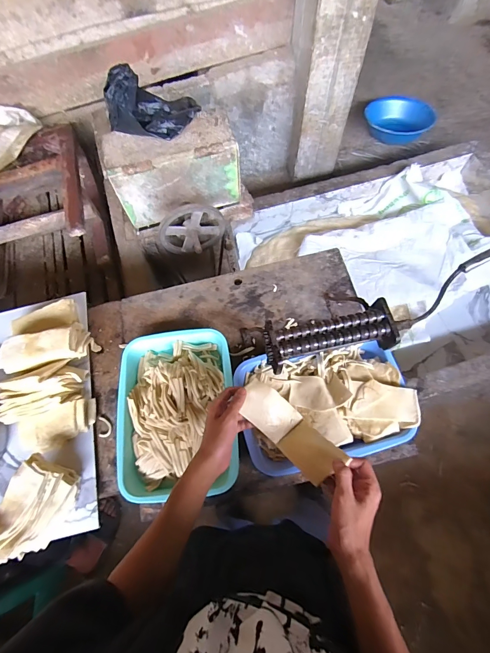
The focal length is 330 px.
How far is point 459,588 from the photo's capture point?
121.0 centimetres

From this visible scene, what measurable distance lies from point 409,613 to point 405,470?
1.611 ft

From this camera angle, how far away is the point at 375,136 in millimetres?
2036

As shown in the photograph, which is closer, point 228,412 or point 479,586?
point 228,412

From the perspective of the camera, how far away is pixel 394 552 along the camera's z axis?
1305 millimetres

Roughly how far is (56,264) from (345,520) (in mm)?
1305

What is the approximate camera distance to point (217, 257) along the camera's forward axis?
47.17 inches

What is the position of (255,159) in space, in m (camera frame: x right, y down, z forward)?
(0.062, -0.952, 1.882)

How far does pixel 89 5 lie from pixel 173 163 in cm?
82.9

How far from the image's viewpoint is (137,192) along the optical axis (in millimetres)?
930

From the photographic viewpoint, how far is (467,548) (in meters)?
1.231

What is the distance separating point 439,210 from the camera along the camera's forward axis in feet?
5.186

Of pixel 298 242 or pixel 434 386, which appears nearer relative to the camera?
pixel 434 386

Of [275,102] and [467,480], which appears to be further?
[275,102]

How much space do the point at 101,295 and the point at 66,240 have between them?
0.975 ft

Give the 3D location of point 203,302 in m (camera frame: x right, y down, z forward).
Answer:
(-0.095, -0.055, 0.756)

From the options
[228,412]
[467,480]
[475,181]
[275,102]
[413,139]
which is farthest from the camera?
[413,139]

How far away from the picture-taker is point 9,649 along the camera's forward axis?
10.15 inches

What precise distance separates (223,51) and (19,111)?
0.882 meters

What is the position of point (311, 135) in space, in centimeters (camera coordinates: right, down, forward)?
(33.7, -96.6, 167.2)

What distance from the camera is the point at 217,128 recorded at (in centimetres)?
87.3

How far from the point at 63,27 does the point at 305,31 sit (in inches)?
36.01

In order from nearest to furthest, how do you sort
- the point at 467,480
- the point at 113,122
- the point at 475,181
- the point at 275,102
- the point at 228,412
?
1. the point at 228,412
2. the point at 113,122
3. the point at 467,480
4. the point at 275,102
5. the point at 475,181
